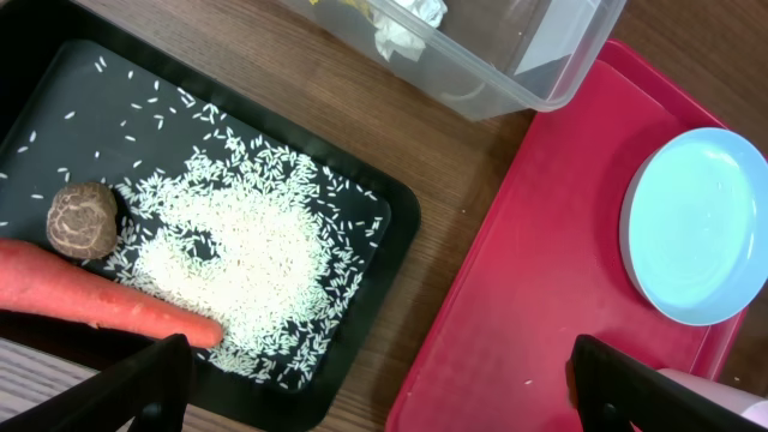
> would 0.21 metres of forward travel leave the gripper short of the light blue plate at <694, 211>
1: No 2: Yes
2
> How far ahead, along the approach direction, is the carrot at <49, 288> from the gripper fingers?
1: 0.112 metres 2: 0.055 metres
1
> Gripper vs the black tray at <41, 23> in the camera picture: move up or move down to point straight at it?
1: up 2: down
1
> Horizontally speaking, is the black tray at <41, 23> right of the tool tip?
1: Yes 2: No
2
